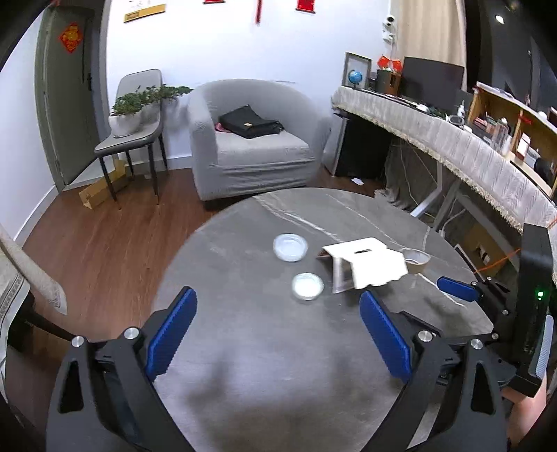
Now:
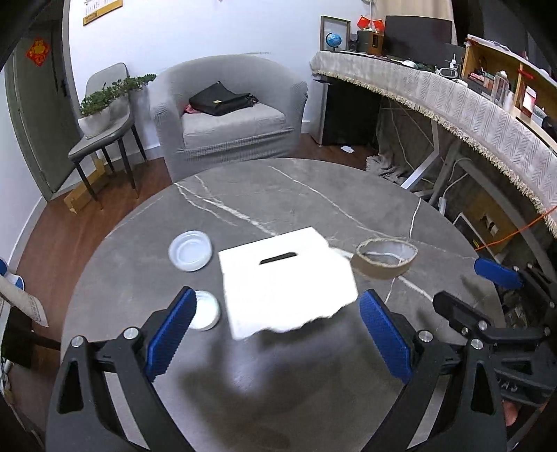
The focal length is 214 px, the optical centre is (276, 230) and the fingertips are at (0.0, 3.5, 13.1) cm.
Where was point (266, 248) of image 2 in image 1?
[352, 246]
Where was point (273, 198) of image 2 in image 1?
[335, 217]
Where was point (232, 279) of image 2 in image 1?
[345, 259]
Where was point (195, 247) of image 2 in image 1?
[293, 245]
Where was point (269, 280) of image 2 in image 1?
[363, 263]
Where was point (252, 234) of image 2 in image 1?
[328, 240]
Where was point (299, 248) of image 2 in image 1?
[371, 247]
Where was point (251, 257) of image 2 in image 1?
[347, 250]
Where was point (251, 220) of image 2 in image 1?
[325, 231]
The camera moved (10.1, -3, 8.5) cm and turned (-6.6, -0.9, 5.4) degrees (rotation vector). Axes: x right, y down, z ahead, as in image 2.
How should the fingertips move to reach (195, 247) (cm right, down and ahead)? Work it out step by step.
Same point in image 1: (293, 245)
Lens distortion: small
Corrected for the turn = (293, 245) rotated by (6.6, 0.9, -5.4) degrees = (297, 219)
Parallax in x = 297 - 195 = 102 px
Pixels from centre = 297 - 276 = 21 px
Depth = (focal length * move right - pixels from centre * move ahead) / parallax = (214 * 10.1 - 21 * 8.5) / 102 = (2161.4 - 178.5) / 102 = 1982.9 / 102 = 19.4 cm
Right of the camera ≈ -7.8 cm
Down from the camera ≈ 1.7 cm
From the fingertips = (right, down, depth) - fingertips = (-7.8, 1.7, 19.4) - (0.0, 3.5, 13.1) = (-7.8, -1.8, 6.3) cm
Is that point where the fingertips would close? no
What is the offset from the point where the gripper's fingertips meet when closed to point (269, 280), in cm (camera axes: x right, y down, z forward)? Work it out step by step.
Same point in image 1: (363, 263)
Lens distortion: too large to triangulate
Depth ≈ 11.8 cm
Right of the camera = (x - centre x) * depth / focal length = (269 - 276) * 11.8 / 214 = -0.4 cm
Down from the camera = (y - centre y) * depth / focal length = (280 - 230) * 11.8 / 214 = 2.8 cm
From the fingertips = (right, down, depth) - fingertips = (-0.4, 2.8, 11.8) - (0.0, 3.5, 13.1) = (-0.4, -0.7, -1.3) cm
Is that point where the fingertips would close? yes
